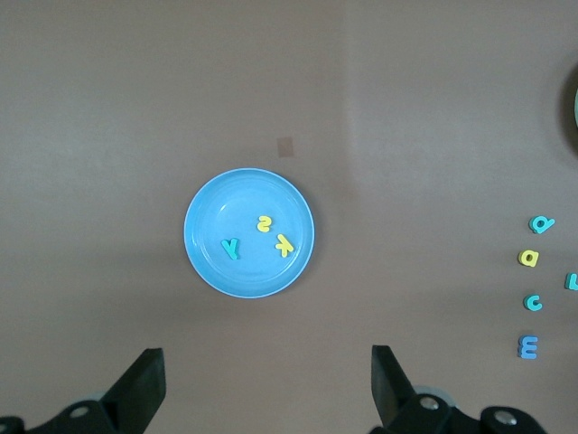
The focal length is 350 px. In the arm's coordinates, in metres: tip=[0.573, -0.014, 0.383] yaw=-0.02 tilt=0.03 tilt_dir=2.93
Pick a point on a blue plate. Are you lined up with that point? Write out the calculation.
Blue plate: pixel (249, 230)
Where the gripper would land: (292, 240)
Error right in the picture ≈ -0.066 m
Error up in the picture ≈ 0.018 m
Picture right, in the arm's axes = (cos(yaw), sin(yaw)) = (cos(-0.02), sin(-0.02)) = (1.000, -0.020)
Picture up, in the arm's axes = (-sin(yaw), cos(yaw)) = (0.020, 1.000)
Move = error right × picture right + error up × picture up = -0.066 × (1.000, -0.020) + 0.018 × (0.020, 1.000) = (-0.066, 0.019) m
New position = tip + move = (0.573, -0.014) + (-0.066, 0.019) = (0.507, 0.005) m
Length of the move = √((-0.066)² + 0.019²) = 0.069 m
Lined up (within 0.02 m)? 0.069 ≥ 0.02, so no
